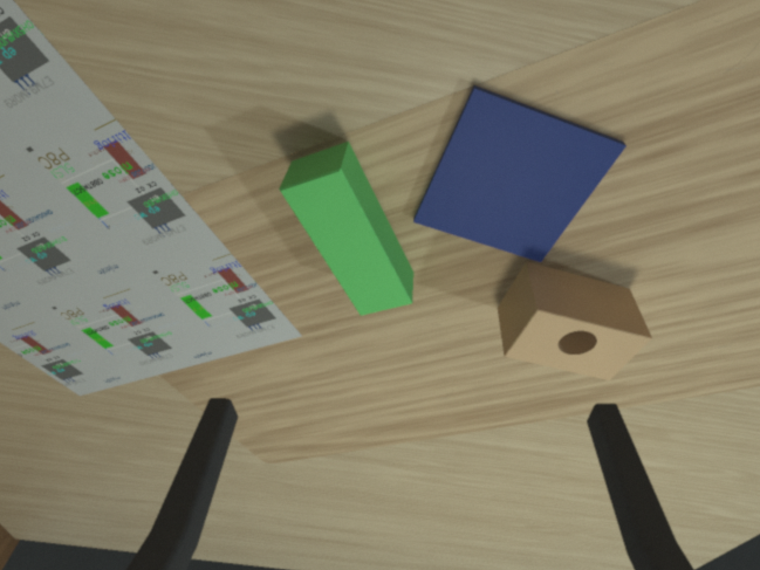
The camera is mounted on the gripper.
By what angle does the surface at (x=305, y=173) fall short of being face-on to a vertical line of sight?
90 degrees.
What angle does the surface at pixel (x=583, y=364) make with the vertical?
90 degrees.
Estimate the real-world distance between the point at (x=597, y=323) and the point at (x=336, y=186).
14.8 centimetres.
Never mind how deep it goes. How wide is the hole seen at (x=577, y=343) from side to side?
2.0 centimetres.
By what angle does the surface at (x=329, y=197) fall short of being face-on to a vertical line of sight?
0 degrees.
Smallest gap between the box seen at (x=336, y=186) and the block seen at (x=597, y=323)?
5.7 centimetres.
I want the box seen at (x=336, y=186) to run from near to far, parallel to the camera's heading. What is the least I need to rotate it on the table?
28 degrees.
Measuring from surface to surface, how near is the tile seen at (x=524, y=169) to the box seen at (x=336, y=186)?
1.3 centimetres.
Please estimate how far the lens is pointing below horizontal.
46 degrees.
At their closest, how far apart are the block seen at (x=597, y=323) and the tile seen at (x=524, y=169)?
0.5 centimetres.
